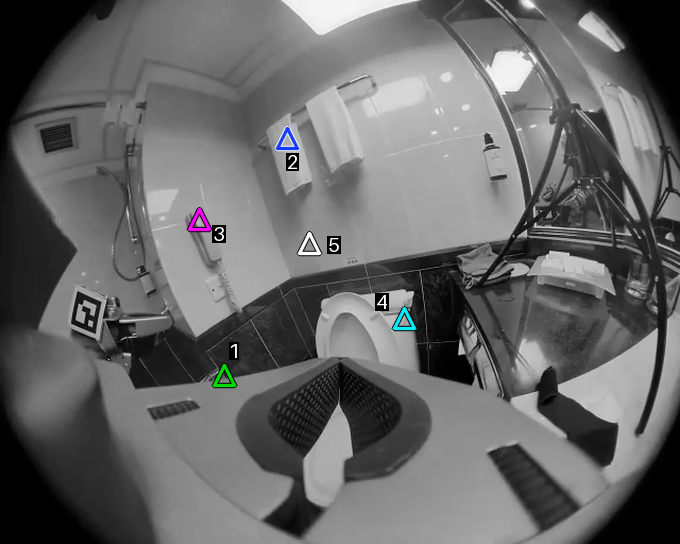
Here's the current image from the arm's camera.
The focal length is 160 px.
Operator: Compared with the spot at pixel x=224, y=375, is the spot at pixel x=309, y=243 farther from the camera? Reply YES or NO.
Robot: YES
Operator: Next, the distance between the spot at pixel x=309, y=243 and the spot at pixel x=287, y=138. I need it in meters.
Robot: Roughly 0.491 meters.
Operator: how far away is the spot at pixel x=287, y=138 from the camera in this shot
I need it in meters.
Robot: Depth: 0.530 meters.
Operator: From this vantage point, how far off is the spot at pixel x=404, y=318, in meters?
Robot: About 0.619 meters.
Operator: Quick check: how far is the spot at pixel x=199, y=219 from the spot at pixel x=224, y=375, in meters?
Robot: My estimate is 0.601 meters.
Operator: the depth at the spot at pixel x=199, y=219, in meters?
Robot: That's 0.444 meters.
